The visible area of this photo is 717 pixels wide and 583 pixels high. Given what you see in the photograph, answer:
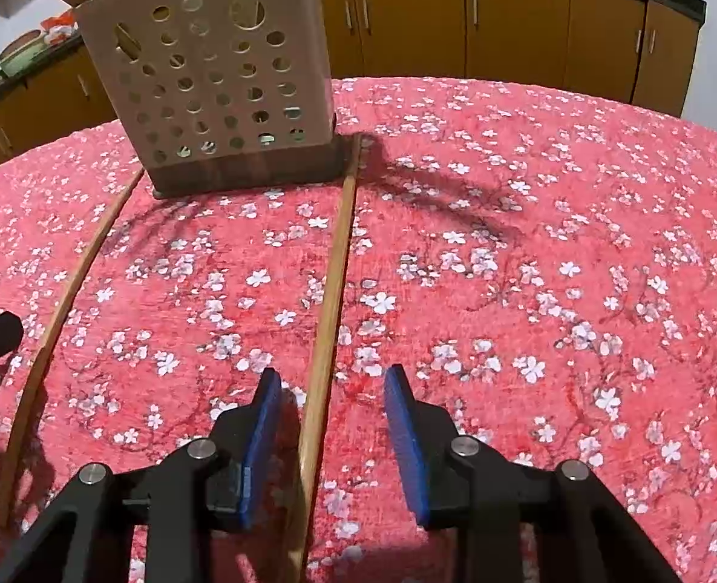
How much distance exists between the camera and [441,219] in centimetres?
18.6

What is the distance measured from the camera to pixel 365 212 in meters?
0.194

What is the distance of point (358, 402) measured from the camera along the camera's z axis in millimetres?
129

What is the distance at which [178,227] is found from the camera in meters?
0.199

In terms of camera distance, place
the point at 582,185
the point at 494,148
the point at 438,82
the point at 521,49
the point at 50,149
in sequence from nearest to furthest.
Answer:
the point at 582,185, the point at 494,148, the point at 438,82, the point at 50,149, the point at 521,49

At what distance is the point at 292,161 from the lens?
206 mm

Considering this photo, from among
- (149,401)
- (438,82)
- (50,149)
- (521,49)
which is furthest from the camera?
(521,49)

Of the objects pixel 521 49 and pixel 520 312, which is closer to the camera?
pixel 520 312

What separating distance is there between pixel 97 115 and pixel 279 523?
70.54 inches

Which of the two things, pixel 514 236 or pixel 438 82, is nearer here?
pixel 514 236

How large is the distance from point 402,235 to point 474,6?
129.3 cm

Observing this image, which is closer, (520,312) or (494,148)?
(520,312)

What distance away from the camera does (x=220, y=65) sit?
15.6 cm

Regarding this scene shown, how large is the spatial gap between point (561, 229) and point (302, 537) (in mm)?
184

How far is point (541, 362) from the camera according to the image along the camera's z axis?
0.430ft

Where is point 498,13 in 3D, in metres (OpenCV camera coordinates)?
(0.514, -0.966, 0.973)

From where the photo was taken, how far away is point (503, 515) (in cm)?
5.9

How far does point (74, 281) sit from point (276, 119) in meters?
0.154

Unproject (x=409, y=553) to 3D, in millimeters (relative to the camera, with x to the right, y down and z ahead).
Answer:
(17, 81, 94)

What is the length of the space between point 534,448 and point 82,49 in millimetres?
1780

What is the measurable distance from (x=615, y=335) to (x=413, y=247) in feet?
0.338

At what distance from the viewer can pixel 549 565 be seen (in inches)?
2.10

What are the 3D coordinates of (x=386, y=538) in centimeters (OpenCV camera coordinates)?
(1.0, 7.7, 9.8)
